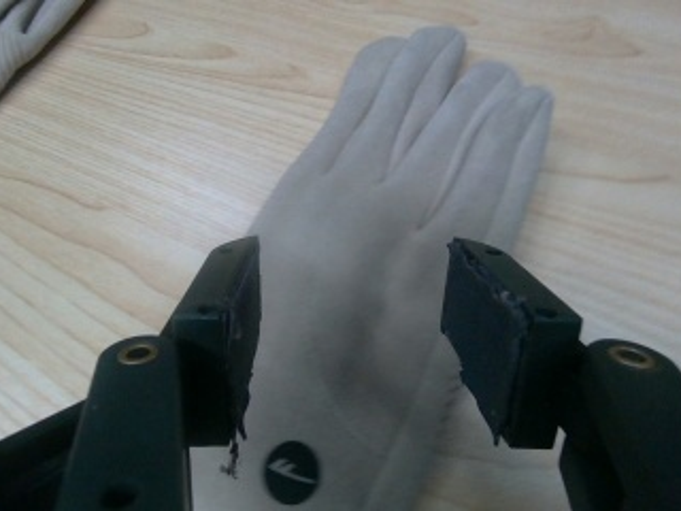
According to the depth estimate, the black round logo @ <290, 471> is 11.3cm from the camera.
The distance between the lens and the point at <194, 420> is 7.4cm.
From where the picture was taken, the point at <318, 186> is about 16.7cm away.
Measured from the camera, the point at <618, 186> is 17.1cm away.
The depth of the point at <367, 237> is 15.4cm.
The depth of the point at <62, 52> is 22.0cm.
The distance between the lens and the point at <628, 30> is 20.6cm.
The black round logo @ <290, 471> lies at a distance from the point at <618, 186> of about 14.7cm.
